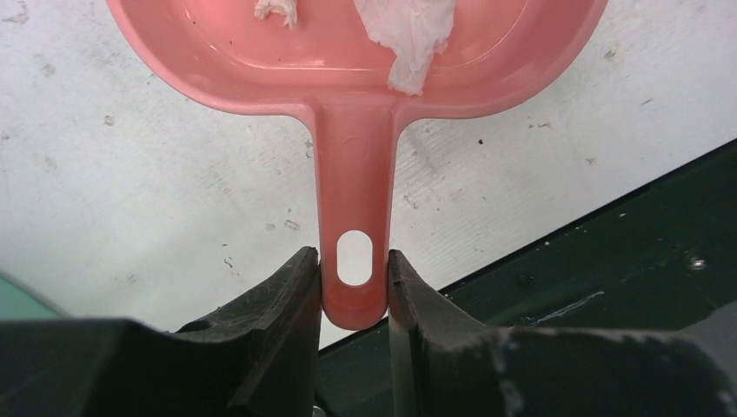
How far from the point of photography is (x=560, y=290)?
0.989 feet

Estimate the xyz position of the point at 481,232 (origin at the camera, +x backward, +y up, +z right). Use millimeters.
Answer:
(-285, -14, 88)

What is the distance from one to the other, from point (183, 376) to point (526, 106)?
26.2 centimetres

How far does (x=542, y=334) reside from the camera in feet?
0.107

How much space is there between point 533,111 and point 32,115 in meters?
0.344

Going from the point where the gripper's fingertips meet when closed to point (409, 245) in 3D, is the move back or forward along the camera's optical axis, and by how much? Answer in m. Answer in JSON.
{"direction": "forward", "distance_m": 0.140}

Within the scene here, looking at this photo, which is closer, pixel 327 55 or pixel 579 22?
pixel 579 22

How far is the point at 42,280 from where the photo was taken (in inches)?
12.00

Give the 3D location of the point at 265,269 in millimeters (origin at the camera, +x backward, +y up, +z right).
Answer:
(-299, -45, -80)

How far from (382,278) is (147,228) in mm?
233

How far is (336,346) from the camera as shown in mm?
326

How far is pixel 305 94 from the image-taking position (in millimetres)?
121

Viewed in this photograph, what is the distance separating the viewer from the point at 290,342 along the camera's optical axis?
0.082m

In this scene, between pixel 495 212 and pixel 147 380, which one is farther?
pixel 495 212

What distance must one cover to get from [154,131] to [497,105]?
239 millimetres

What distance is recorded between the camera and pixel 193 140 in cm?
26.3

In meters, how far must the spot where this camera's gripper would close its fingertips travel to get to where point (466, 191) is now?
0.150

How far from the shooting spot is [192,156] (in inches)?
10.51

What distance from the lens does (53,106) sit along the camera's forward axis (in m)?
0.255

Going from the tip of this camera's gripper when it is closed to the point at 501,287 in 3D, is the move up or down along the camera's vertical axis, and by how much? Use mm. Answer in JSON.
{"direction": "down", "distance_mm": 42}

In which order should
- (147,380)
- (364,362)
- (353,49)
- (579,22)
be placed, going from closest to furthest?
(147,380) < (579,22) < (353,49) < (364,362)

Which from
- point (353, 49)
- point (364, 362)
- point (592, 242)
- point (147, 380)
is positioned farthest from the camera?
point (364, 362)

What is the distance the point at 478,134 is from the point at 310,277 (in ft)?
0.624

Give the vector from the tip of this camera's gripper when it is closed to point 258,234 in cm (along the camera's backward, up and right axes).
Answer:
(-13.9, 0.1, -7.7)

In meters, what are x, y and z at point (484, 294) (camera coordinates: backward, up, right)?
(-0.304, -0.066, 0.096)

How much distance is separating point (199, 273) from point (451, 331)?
277 millimetres
